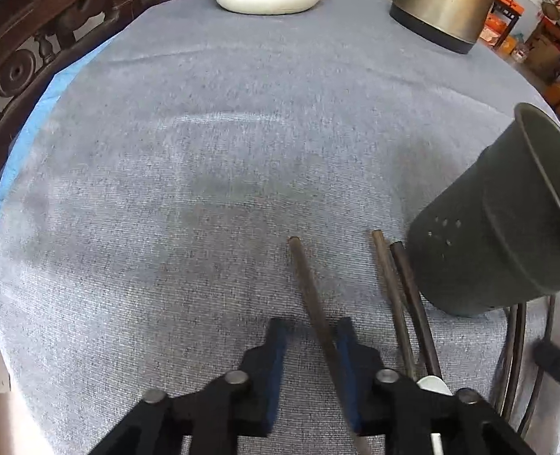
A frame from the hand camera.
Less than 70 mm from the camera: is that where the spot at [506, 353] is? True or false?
false
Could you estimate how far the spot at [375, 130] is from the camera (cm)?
roughly 17.4 cm
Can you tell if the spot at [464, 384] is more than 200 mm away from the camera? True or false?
false
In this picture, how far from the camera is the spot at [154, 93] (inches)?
roughly 7.0 in
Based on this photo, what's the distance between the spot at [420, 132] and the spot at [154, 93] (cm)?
roughly 20.9 cm
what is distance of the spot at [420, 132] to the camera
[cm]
roughly 17.9 cm
